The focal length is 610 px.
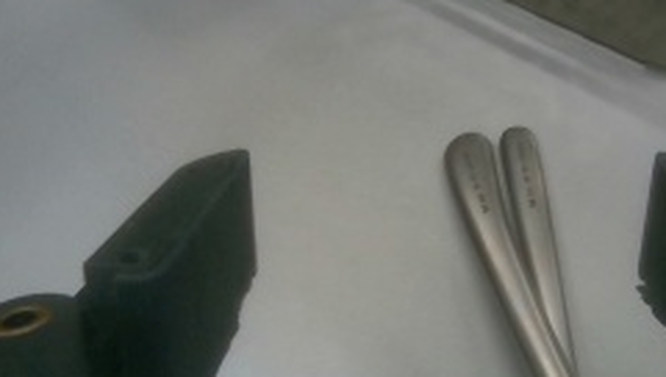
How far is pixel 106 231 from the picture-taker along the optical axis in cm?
23.6

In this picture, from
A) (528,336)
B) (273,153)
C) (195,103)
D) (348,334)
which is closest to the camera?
(528,336)

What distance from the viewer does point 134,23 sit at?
1.030ft

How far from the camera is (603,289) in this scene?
180 mm

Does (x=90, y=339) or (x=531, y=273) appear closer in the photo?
(x=90, y=339)

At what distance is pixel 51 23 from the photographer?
32.8 centimetres

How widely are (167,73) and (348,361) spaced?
0.166 m

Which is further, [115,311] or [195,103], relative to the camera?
[195,103]

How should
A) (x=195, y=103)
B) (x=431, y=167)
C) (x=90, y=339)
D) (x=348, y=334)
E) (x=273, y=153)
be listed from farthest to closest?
(x=195, y=103) > (x=273, y=153) > (x=431, y=167) > (x=348, y=334) > (x=90, y=339)

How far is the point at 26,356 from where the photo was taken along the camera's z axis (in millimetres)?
63

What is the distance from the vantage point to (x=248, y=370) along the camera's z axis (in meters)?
0.191

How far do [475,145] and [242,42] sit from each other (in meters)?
0.130

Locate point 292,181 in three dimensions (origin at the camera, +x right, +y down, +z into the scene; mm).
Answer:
(-14, -3, 231)

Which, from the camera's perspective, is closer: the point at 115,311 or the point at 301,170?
the point at 115,311

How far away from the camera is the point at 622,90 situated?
0.731ft

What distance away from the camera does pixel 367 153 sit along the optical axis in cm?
23.1

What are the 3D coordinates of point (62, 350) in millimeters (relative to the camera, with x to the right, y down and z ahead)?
(-26, 16, 63)

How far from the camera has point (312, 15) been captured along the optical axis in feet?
0.951

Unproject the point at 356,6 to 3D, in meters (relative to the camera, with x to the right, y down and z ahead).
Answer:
(0.012, -0.088, 0.287)

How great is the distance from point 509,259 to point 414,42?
11.7 cm

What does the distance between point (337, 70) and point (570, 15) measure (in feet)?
0.333

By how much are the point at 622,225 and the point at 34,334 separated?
0.176 metres

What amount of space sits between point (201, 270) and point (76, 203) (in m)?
0.188
